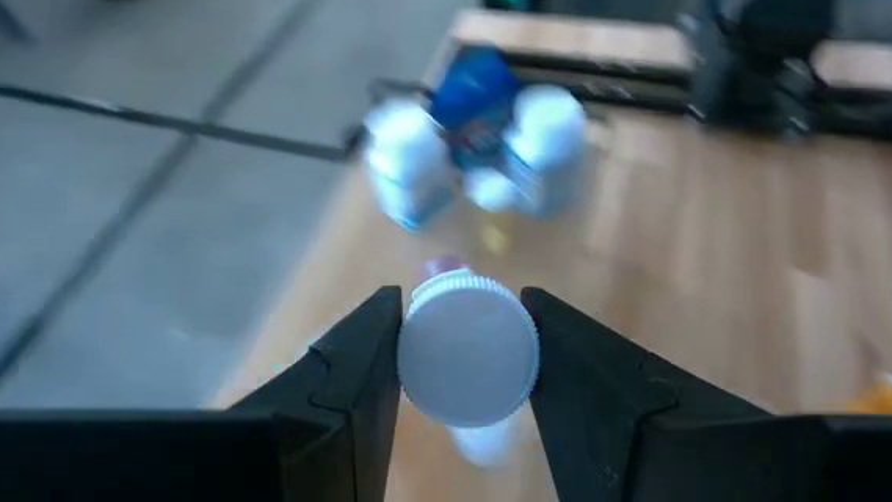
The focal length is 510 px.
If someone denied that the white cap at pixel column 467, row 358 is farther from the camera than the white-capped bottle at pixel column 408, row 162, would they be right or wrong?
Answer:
right
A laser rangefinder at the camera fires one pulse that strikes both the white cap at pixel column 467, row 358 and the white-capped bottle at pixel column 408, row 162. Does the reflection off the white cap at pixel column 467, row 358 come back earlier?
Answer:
yes
